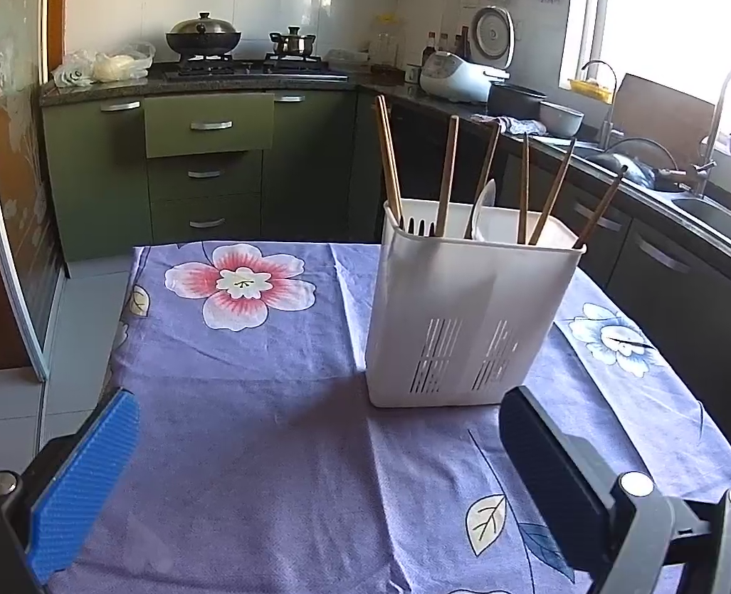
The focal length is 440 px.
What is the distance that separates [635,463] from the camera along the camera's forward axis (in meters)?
0.32

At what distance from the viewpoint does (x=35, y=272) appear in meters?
1.15

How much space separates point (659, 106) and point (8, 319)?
2.13 m

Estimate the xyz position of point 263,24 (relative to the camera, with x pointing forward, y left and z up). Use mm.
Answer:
(1835, 483, 1355)

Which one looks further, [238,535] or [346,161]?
[346,161]

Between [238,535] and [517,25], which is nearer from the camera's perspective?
[238,535]

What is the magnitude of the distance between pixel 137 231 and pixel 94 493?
178.7 cm

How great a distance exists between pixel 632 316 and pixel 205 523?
896 millimetres

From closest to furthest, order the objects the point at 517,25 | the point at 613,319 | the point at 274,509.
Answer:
the point at 274,509, the point at 613,319, the point at 517,25

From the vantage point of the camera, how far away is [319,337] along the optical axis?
416 millimetres

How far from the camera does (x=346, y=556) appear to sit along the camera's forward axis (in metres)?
0.24

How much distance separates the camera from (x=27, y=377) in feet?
3.61

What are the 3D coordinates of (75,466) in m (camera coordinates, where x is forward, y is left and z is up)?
(0.070, 0.058, -0.036)

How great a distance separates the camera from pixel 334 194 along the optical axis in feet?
6.31

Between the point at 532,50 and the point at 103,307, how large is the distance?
1997mm

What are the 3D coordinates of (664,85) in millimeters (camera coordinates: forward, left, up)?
(1072, -1015, 666)

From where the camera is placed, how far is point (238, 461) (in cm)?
28.8

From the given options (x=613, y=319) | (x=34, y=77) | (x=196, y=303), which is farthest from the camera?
(x=34, y=77)

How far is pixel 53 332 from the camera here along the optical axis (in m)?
1.28

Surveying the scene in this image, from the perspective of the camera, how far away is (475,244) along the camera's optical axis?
0.878 ft

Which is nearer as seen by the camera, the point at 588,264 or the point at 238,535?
the point at 238,535

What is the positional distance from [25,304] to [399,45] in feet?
7.08

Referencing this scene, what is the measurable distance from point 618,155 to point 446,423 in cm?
105.9
